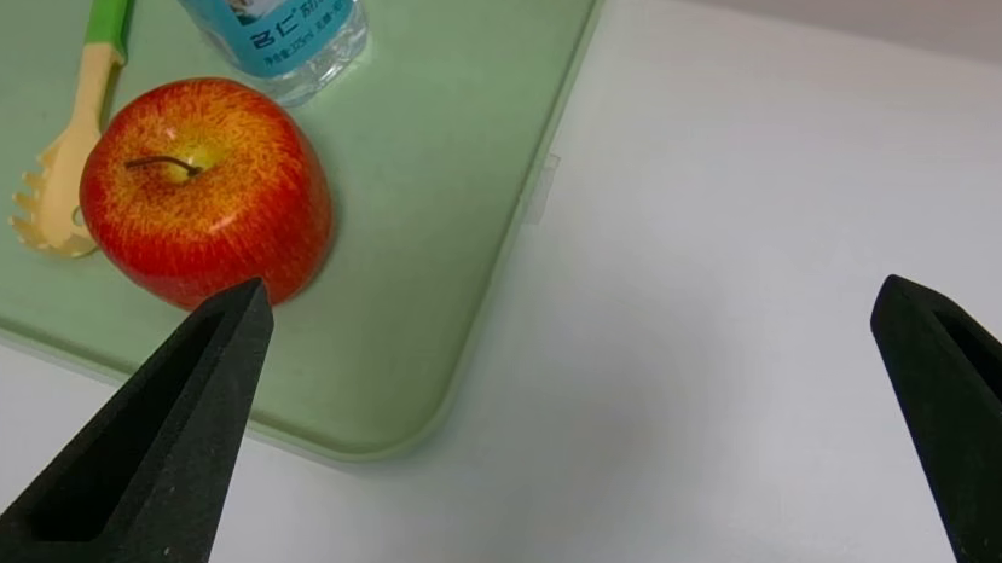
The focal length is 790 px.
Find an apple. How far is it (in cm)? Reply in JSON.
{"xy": [208, 212], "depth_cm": 24.1}
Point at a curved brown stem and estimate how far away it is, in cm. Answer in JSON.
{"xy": [154, 160], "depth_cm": 24.2}
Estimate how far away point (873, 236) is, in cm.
28.7
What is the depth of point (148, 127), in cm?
25.2
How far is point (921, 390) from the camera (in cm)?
9.9
